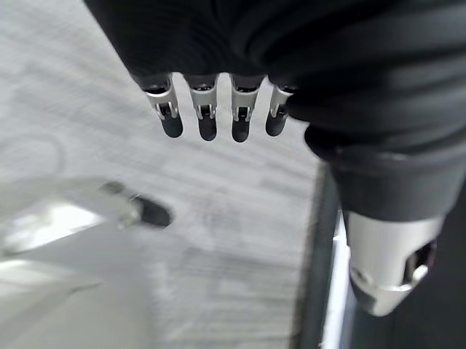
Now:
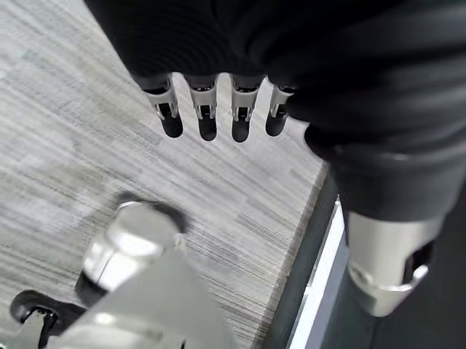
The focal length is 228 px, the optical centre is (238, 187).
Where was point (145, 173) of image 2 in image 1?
[170, 157]
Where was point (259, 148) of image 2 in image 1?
[263, 104]
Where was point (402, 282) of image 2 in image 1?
on the gripper
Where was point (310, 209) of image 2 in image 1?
hidden
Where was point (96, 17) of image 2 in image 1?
on the gripper
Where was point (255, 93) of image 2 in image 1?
on the gripper
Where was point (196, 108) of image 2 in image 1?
on the gripper
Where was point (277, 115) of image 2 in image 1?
on the gripper
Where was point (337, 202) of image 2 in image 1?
hidden
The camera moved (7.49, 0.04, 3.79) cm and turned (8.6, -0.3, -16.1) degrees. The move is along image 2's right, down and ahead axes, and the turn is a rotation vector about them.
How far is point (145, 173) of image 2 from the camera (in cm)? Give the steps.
Same point in image 1: (170, 157)
Lens distortion: small
Without the rotation = (170, 157) rotated by (-8.6, 0.3, 16.1) degrees = (178, 174)
Disparity in x = 178 - 145 = 33 px
Pixels from centre = 178 - 238 = -60 px
Depth = (focal length * move right - pixels from centre * move ahead) / disparity = (228 * 7.49 - (-60) * 3.79) / 33 = (1707.72 - (-227.4)) / 33 = 1935.12 / 33 = 58.6 cm
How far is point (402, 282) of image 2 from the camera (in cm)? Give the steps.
Same point in image 1: it moves with the camera, so can't triangulate
Depth: about 7.2 cm
